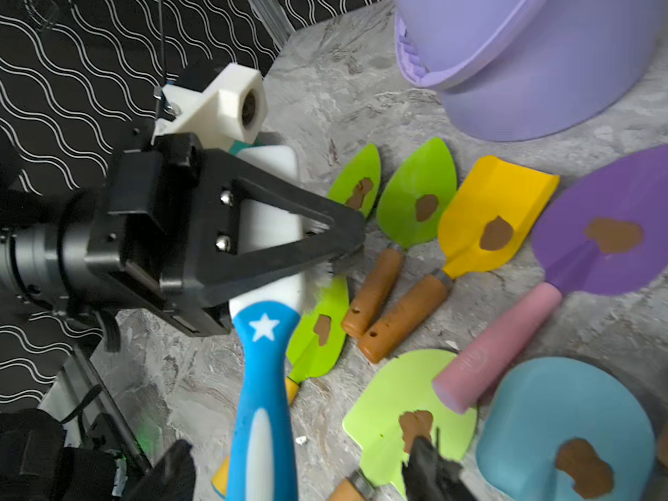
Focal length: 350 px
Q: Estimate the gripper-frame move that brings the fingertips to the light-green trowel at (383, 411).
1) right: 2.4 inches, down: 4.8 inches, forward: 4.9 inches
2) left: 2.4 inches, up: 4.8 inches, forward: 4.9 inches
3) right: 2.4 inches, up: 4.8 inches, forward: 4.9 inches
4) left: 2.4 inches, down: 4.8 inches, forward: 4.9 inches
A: 1
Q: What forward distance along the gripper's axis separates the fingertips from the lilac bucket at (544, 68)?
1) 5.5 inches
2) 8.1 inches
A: 2
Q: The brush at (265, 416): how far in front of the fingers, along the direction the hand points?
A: 0.7 inches
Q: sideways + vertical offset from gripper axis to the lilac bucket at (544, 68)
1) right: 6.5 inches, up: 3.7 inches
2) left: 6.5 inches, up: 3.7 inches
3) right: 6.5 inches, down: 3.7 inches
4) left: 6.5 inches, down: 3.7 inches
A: 1
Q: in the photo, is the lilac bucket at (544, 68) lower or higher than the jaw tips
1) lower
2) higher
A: 2
